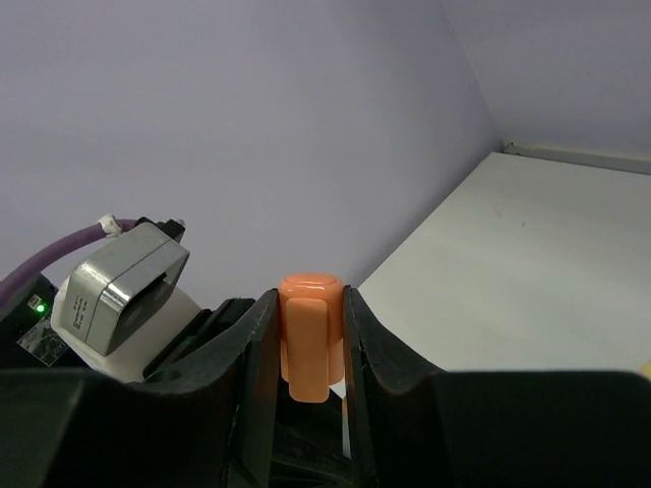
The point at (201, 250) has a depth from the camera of 63.3 centimetres.
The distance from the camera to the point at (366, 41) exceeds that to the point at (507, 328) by 11.4 centimetres.
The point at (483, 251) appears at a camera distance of 62.6 centimetres.
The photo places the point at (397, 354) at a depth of 8.6 centimetres.
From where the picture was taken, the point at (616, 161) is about 60.5 centimetres away.
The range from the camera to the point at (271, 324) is 11.3 centimetres.
